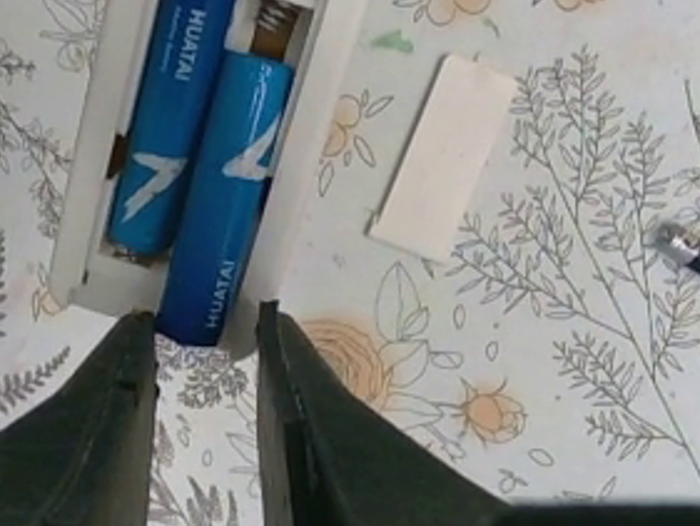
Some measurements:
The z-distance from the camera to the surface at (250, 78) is 0.13 meters.
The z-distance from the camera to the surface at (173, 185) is 0.14 meters.
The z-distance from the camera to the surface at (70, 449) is 0.09 meters.
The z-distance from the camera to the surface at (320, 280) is 0.31 meters.
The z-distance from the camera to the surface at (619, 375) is 0.33 meters.
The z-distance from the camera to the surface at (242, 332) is 0.15 meters.
